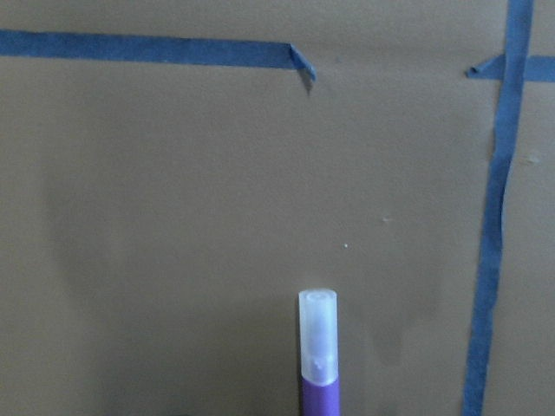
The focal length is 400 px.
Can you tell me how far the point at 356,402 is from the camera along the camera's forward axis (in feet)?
0.593

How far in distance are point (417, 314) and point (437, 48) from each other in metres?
0.112

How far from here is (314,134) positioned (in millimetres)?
165

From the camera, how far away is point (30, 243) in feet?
0.560

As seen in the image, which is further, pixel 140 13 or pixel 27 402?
pixel 27 402

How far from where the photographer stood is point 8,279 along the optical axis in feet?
0.567

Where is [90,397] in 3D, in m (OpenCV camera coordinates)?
(-0.085, 0.086, 0.180)

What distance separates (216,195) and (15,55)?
9.8cm

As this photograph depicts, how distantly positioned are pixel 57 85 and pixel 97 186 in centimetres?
4.4

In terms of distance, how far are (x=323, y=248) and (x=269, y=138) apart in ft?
0.171

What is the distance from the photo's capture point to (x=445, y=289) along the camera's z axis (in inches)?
6.86

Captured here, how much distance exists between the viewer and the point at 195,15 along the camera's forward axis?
0.159 meters

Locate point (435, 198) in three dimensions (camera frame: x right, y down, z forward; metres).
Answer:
(0.066, -0.004, 0.169)

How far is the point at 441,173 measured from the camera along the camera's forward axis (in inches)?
6.60

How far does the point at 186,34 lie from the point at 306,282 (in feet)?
0.372

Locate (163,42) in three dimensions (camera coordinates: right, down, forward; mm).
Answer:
(-46, -66, 160)

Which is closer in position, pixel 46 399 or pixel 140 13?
pixel 140 13

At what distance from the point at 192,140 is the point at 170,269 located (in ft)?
0.184

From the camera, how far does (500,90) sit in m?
0.163

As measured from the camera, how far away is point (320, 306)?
165mm
